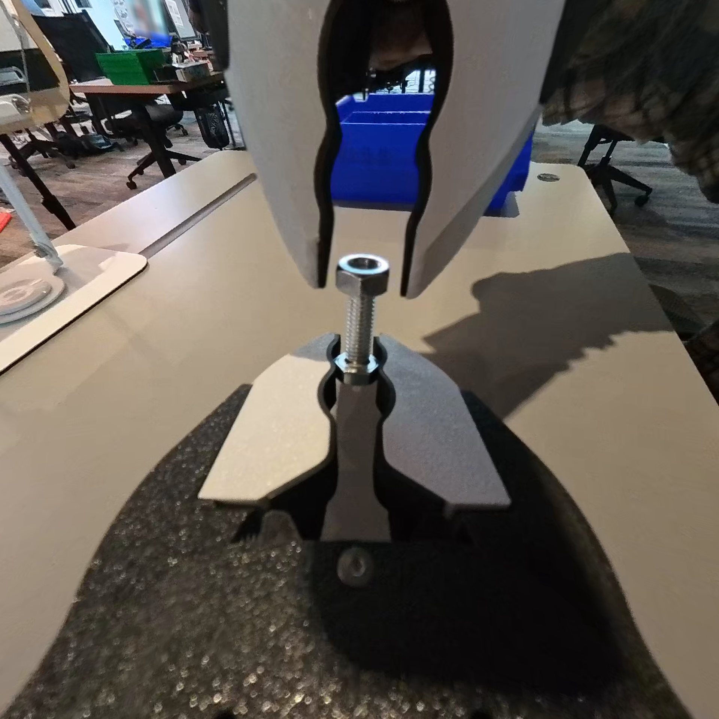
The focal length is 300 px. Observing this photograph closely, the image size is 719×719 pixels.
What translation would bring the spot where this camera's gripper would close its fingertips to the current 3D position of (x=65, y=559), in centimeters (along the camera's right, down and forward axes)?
(-16.6, 12.4, 2.8)

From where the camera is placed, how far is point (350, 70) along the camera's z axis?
0.298 ft

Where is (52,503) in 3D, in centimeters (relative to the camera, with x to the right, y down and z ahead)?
(-19.5, 9.2, 19.2)

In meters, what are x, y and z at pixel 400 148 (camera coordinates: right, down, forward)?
(0.056, -0.283, 0.405)

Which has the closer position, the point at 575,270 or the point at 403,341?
the point at 403,341

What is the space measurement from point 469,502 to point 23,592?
0.806 feet

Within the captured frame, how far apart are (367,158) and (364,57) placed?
38.2cm

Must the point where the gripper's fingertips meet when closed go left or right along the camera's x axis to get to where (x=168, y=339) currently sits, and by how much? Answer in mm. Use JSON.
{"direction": "left", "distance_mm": 182}

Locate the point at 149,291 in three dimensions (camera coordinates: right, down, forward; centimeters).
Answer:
(-23.8, -7.8, 34.3)

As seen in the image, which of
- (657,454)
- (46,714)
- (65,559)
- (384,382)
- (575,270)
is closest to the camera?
(46,714)

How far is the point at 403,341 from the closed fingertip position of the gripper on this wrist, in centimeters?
13.7

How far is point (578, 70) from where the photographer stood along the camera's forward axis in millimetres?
176

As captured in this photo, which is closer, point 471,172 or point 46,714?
point 46,714

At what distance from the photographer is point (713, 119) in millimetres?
206

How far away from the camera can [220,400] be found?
239 mm

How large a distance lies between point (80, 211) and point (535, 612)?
3389mm

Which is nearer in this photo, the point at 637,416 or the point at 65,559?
the point at 65,559

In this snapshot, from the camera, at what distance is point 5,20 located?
261 mm

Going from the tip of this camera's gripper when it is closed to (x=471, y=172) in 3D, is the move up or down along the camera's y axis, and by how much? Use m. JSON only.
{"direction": "up", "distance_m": 0.037}

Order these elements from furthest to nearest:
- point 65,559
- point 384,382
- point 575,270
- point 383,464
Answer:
1. point 575,270
2. point 65,559
3. point 384,382
4. point 383,464

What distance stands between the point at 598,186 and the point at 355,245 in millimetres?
2737

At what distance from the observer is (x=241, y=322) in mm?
301

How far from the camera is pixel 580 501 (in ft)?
0.594

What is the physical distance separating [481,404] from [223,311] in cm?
29.3

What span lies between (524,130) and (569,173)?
2.061 ft

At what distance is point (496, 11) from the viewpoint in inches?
2.46

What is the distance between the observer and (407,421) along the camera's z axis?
83 mm
